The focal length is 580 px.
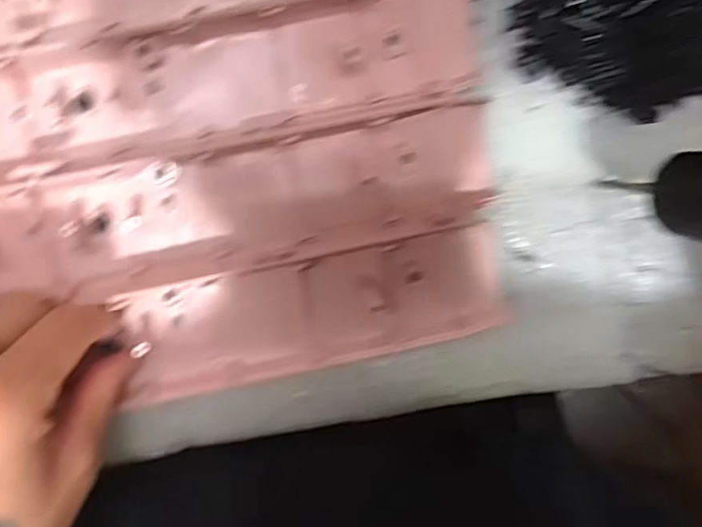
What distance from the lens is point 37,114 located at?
225 mm

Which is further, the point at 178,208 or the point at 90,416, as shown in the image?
the point at 178,208

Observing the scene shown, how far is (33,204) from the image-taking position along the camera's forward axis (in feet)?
0.755

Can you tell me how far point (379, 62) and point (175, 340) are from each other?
151 mm

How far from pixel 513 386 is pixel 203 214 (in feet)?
0.522

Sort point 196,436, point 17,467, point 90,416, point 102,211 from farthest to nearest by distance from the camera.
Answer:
point 196,436 → point 102,211 → point 90,416 → point 17,467

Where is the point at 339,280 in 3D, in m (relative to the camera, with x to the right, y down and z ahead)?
(-0.007, 0.007, 0.261)

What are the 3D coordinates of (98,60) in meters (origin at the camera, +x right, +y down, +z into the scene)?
(-0.107, -0.086, 0.223)

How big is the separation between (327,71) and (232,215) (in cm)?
7.6

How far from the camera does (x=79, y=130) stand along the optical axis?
0.745 feet

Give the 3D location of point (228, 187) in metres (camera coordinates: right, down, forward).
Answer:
(-0.054, -0.034, 0.245)

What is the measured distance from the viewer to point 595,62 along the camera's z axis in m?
0.258

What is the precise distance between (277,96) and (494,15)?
103 mm

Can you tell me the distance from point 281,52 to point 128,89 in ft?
0.224

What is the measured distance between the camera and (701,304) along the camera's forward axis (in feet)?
0.954

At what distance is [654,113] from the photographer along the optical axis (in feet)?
0.896

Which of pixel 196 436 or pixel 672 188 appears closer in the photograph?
pixel 672 188

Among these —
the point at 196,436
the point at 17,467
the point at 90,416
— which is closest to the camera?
the point at 17,467

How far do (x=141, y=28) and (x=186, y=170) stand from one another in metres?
0.062

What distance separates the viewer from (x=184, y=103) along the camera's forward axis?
0.762 ft

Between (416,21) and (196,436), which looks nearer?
(416,21)

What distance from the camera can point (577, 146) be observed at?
0.274 m

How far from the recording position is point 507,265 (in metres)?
0.273
